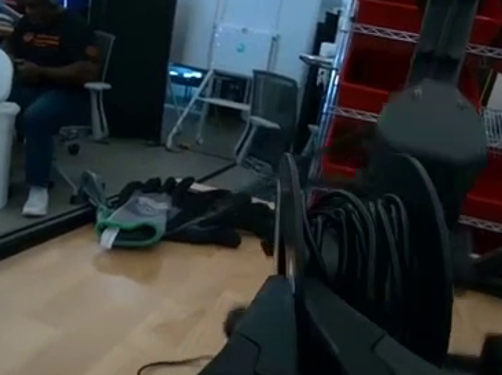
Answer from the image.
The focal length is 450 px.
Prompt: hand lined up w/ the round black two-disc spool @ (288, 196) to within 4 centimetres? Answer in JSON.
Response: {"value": true}

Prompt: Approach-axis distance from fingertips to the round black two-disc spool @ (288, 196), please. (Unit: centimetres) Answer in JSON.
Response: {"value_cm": 2.8}

